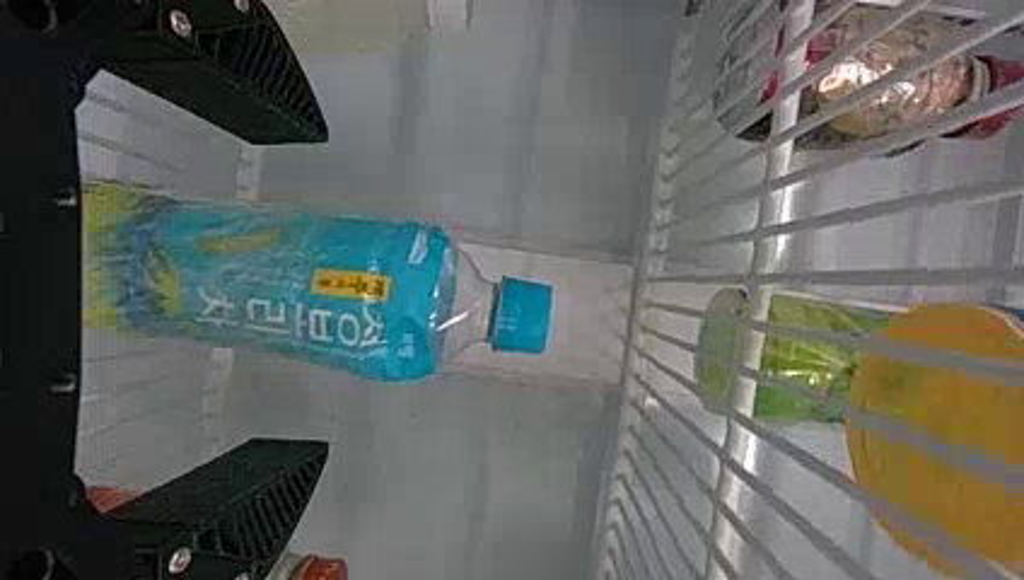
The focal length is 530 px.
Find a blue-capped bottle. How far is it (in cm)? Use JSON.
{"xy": [356, 296], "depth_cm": 19.1}
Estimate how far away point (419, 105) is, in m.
0.372
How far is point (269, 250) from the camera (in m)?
0.196
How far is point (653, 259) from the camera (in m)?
0.360
